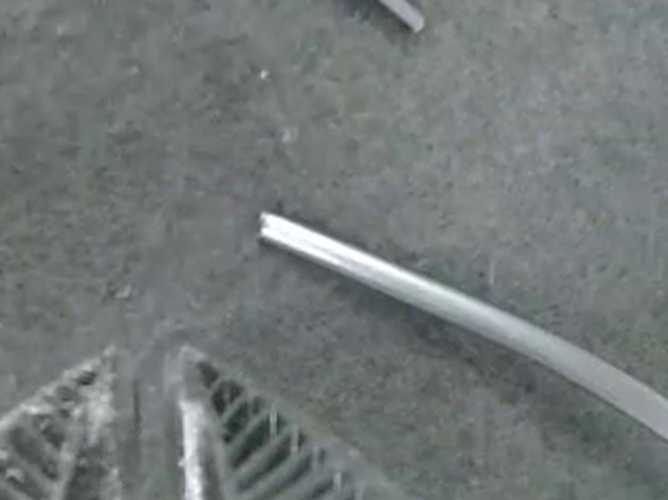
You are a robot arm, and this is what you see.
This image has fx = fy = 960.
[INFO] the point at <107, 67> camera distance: 14 cm
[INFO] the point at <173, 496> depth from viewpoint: 14 cm
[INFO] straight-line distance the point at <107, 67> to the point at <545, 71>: 6 cm
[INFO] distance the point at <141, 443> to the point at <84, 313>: 2 cm
